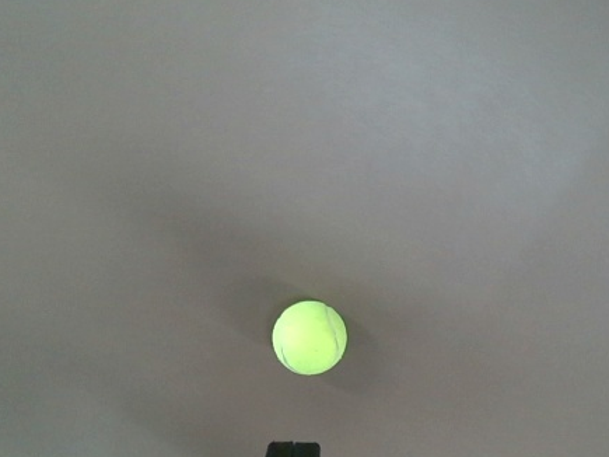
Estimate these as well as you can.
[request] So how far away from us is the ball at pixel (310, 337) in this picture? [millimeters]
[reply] about 479mm
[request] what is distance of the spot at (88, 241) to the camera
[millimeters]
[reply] about 517mm
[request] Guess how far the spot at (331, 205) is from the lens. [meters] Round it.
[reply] about 0.49m
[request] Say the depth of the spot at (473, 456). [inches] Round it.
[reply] about 20in
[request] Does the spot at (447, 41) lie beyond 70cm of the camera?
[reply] no
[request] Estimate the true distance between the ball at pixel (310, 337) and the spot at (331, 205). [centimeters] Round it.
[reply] about 12cm
